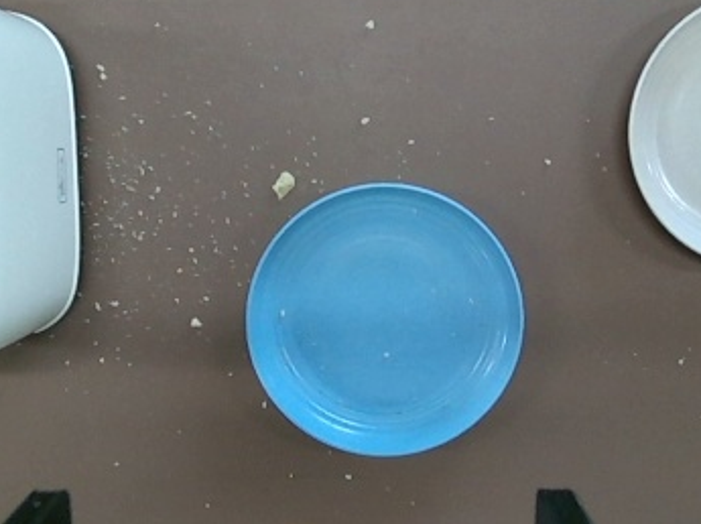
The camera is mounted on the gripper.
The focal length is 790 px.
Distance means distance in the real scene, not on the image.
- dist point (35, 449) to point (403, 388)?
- Roughly 28.3 centimeters.
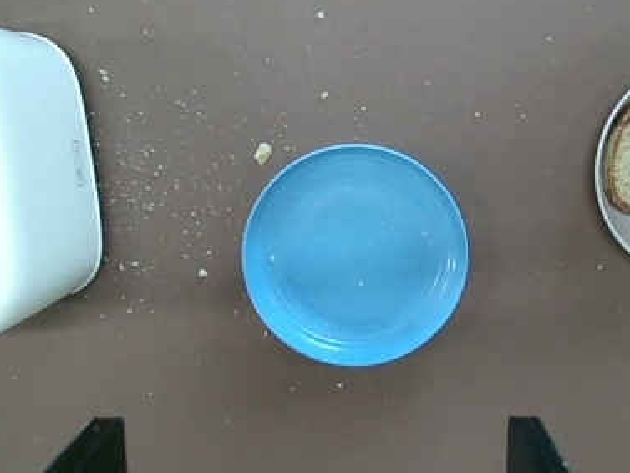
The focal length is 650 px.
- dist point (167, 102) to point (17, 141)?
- Roughly 15.4 centimeters.
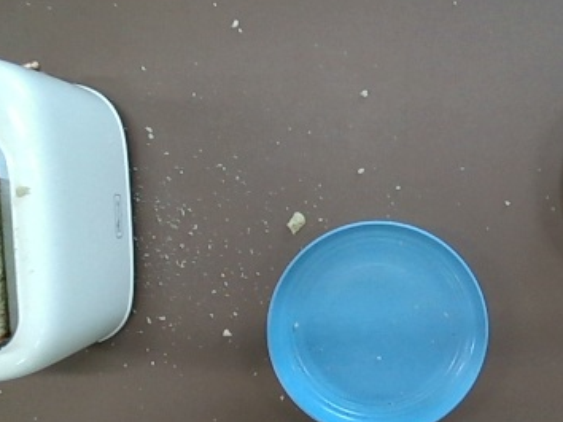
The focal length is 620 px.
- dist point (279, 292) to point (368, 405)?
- Roughly 13.6 centimeters.
